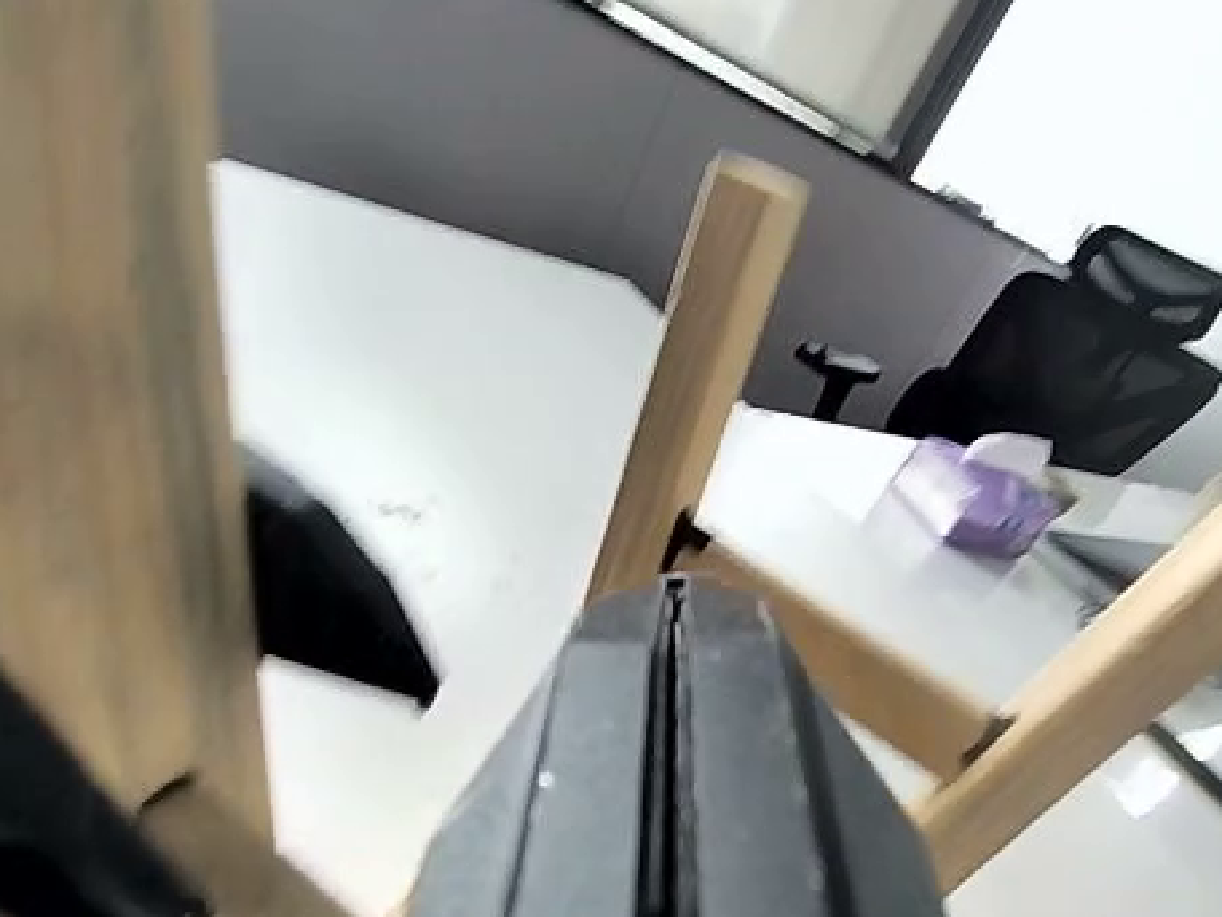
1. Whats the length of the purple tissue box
5.6 inches or so.
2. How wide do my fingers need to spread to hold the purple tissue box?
I'd put it at 3.0 inches.
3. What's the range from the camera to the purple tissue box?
Somewhere near 29.0 inches.
